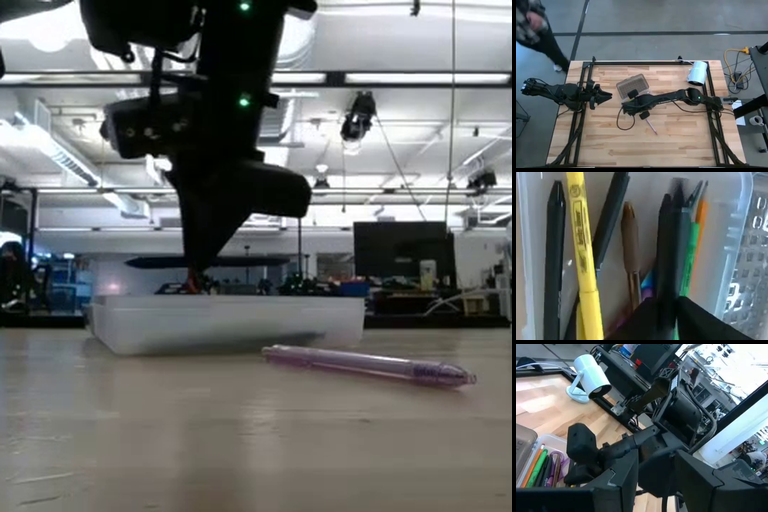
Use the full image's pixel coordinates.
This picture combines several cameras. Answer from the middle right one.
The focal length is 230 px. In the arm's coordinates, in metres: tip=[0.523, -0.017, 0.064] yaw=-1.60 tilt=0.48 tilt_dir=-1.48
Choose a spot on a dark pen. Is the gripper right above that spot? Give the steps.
Dark pen: pixel (664, 250)
Going straight down, the gripper lands at: (635, 282)
Gap right in the picture: about -0.001 m
Gap up in the picture: about 0.027 m
Picture right, in the arm's axes = (cos(yaw), sin(yaw)) = (cos(-1.60), sin(-1.60)) = (-0.029, -1.000)
Picture up, in the arm's axes = (-sin(yaw), cos(yaw)) = (1.000, -0.029)
Move = gap right * picture right + gap up * picture up = -0.001 * (-0.029, -1.000) + 0.027 * (1.000, -0.029) = (0.027, 0.000) m
Target = tip + move = (0.523, -0.017) + (0.027, 0.000) = (0.550, -0.017) m
Distance to move = sqrt(0.027^2 + 0.000^2) = 0.027 m
Lined up (within 0.02 m)? 0.027 >= 0.02, so no
